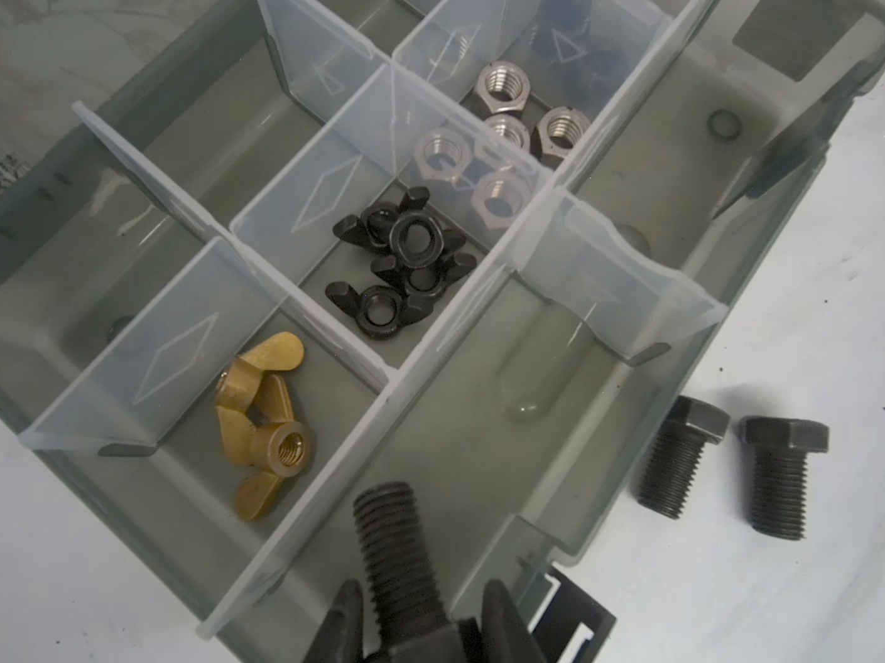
**If the image were rotated 180 degrees, which side would the black bolt near (696,422) be on, right or left?**
Left.

**If each half of the frame held a separate inventory, which half's inventory, left or right, would contain the grey organizer box near (122,242)?**
Left.

**If we cropped this photo down to only its right half, would the black bolt near (696,422) still be in it?**
Yes.

